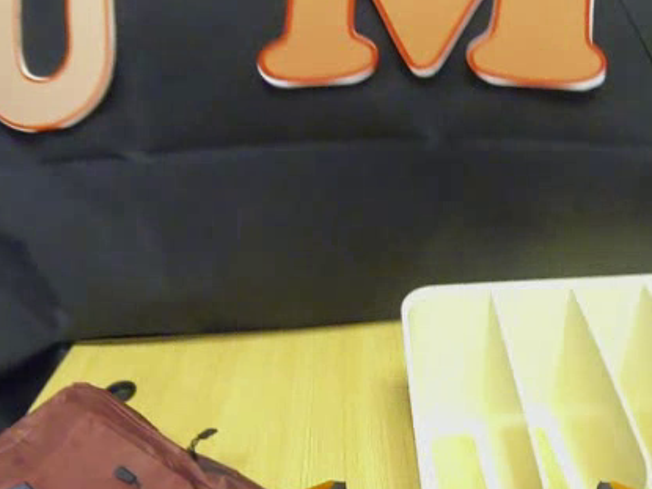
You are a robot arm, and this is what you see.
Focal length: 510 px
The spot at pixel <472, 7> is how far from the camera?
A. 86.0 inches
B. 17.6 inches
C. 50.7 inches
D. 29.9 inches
B
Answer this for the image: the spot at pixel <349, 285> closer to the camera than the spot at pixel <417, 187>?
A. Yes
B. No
B
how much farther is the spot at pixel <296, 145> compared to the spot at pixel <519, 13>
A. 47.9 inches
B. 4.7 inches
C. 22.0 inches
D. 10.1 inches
B
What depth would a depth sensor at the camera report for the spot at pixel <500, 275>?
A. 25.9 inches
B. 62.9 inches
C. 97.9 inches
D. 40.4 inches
A
